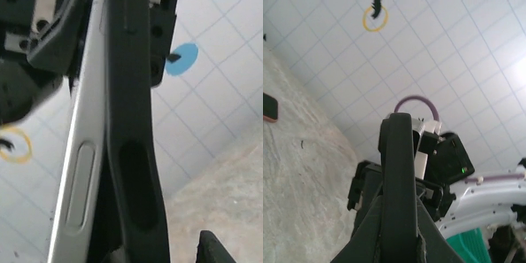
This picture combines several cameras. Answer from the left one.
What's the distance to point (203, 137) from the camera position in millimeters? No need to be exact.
764 mm.

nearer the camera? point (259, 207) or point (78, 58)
Point (78, 58).

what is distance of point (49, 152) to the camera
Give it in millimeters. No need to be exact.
743 mm.

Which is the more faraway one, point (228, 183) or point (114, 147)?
Point (228, 183).

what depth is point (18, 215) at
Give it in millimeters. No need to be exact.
765 mm.

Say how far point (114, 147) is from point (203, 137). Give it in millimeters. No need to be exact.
711 mm.

